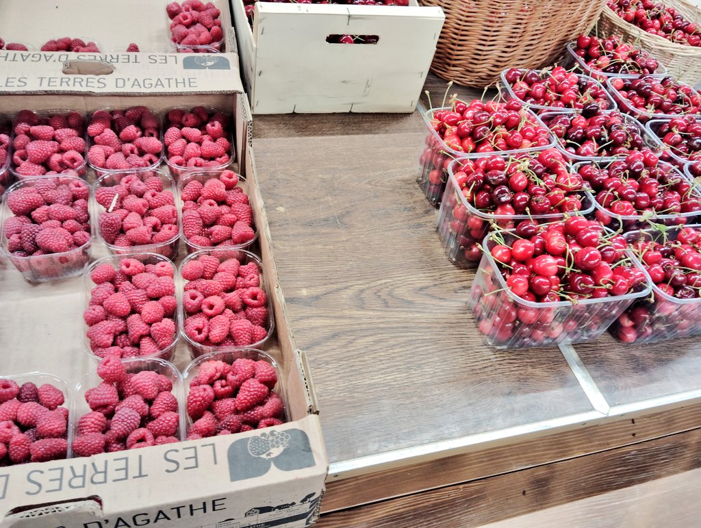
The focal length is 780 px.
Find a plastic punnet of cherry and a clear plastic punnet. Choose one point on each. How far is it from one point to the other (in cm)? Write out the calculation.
Plastic punnet of cherry: pixel (554, 284), depth: about 84.5 cm
Clear plastic punnet: pixel (536, 314), depth: about 85.7 cm
Difference across the image: about 3.7 cm
Depth difference = 85.7 - 84.5 = 1.2 cm
Distance = sqrt(difference across the image^2 + depth difference^2) = sqrt(3.7^2 + 1.2^2) = 3.9 cm
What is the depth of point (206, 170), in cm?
103.5
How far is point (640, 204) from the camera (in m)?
0.967
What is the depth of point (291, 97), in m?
1.129
